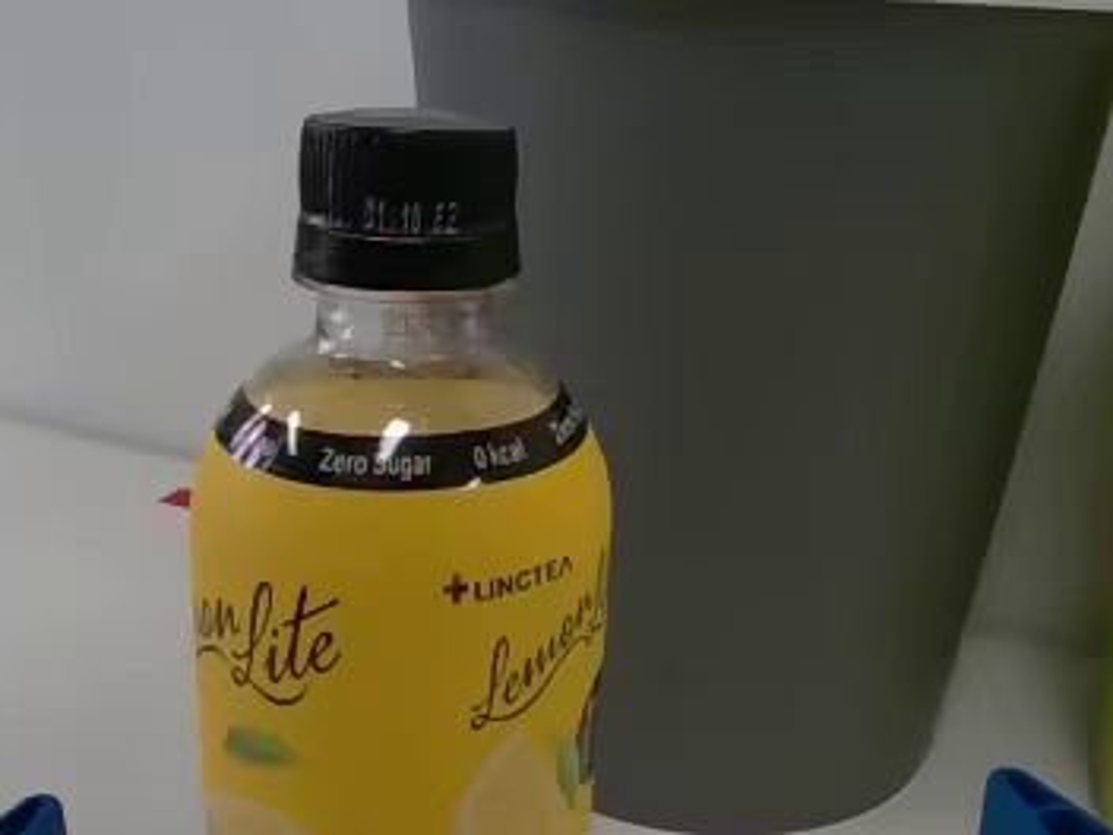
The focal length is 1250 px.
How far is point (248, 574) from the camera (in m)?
0.164
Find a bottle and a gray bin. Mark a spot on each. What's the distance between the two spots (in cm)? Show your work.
Bottle: pixel (403, 570), depth ≈ 15.9 cm
Gray bin: pixel (807, 317), depth ≈ 28.7 cm
Gap in the image plane ≈ 9.3 cm
Depth gap = 28.7 - 15.9 = 12.8 cm
Distance = √(gap in the image plane² + depth gap²) = √(9.3² + 12.8²) = 15.8 cm
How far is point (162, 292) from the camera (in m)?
0.597
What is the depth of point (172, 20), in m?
0.537
